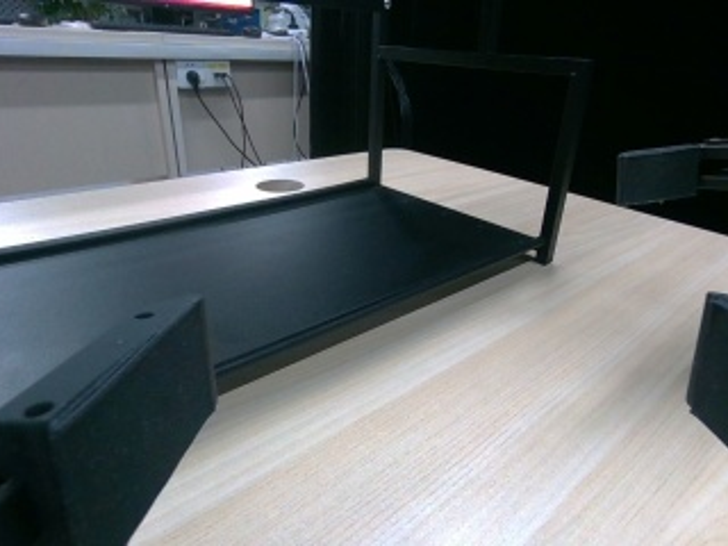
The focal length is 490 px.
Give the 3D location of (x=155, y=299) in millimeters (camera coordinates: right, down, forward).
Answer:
(-113, 14, 281)

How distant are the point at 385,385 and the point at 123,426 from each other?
0.166 m

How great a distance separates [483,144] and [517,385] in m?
1.013

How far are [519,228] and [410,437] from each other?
0.265 m

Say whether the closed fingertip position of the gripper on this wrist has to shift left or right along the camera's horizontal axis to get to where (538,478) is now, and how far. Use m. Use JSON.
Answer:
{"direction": "right", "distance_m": 0.044}

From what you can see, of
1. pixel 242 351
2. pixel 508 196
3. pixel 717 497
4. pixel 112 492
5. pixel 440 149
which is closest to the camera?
pixel 112 492

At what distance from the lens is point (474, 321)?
277 millimetres

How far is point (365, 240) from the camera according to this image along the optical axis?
1.179ft

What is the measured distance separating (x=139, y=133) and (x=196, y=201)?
3.623ft

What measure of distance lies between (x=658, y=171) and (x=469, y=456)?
0.157 meters

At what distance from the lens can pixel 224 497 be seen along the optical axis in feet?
0.555

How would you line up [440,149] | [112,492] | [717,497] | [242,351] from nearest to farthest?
[112,492]
[717,497]
[242,351]
[440,149]

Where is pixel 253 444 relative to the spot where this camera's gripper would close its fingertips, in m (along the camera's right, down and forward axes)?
(-0.062, 0.059, 0.080)

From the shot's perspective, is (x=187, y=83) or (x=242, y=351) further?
(x=187, y=83)

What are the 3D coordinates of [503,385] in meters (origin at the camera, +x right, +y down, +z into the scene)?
(0.066, 0.053, 0.225)

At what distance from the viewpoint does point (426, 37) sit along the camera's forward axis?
4.146ft

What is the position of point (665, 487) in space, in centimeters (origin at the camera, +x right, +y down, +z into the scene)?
(11.1, 8.0, 17.2)

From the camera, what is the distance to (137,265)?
0.319 meters

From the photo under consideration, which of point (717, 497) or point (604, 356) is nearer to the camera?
point (717, 497)

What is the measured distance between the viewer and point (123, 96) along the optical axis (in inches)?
53.55

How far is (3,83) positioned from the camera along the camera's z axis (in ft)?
4.140

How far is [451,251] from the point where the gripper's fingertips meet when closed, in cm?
23.4

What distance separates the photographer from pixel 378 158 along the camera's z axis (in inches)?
17.82

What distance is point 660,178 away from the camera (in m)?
0.220

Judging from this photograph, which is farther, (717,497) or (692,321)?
(692,321)

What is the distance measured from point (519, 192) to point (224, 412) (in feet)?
1.346

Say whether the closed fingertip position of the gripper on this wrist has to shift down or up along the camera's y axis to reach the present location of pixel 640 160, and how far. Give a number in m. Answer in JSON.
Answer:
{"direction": "up", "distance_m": 0.059}
